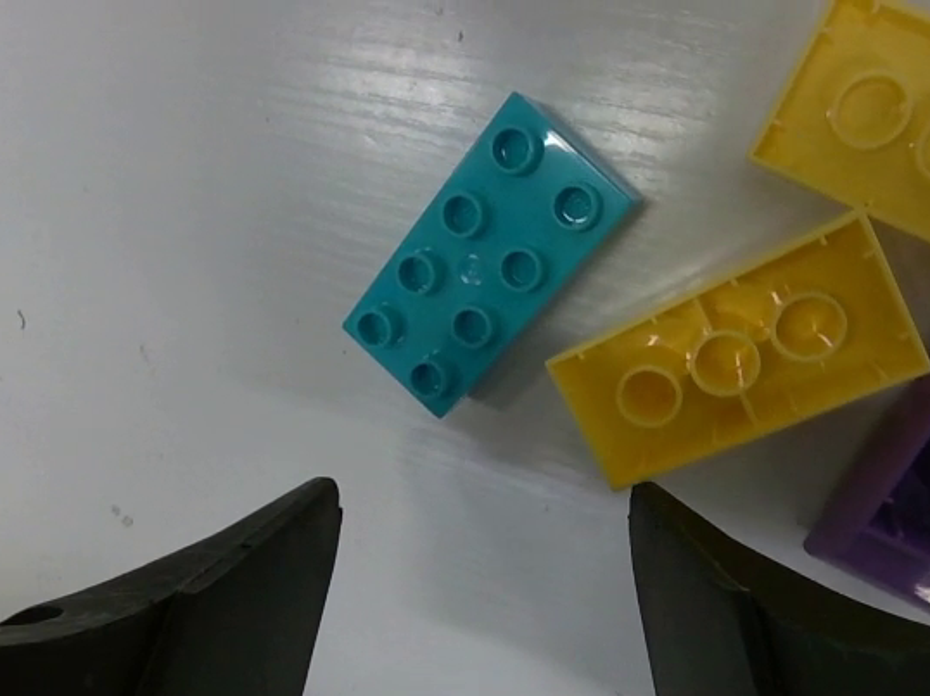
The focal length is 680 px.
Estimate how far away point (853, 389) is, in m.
0.122
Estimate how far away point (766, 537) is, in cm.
15.8
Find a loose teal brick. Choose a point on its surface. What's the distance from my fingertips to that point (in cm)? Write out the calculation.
Where the fingertips would meet: pixel (481, 496), depth ≈ 14.9 cm
Loose teal brick: pixel (493, 251), depth ≈ 13.7 cm
Ahead = object depth - fingertip depth = 13.7 - 14.9 = -1.2 cm
Right of the fingertips ≈ 0.3 cm
Down from the fingertips ≈ -5.1 cm
Straight-line distance = √(ahead² + right² + down²) = √((-1.2)² + 0.3² + (-5.1)²) = 5.2 cm
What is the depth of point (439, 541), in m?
0.185
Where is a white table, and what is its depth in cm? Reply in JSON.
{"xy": [147, 208], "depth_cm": 18.0}
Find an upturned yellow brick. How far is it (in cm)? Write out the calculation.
Location: (738, 372)
Edges: (583, 435), (896, 289)
Apparent size = √((896 - 583)² + (435 - 289)²) = 345 px
Physical size ≈ 6.2 cm
Distance = focal length · physical size / apparent size = 680 · 6.2 / 345 = 12.2 cm
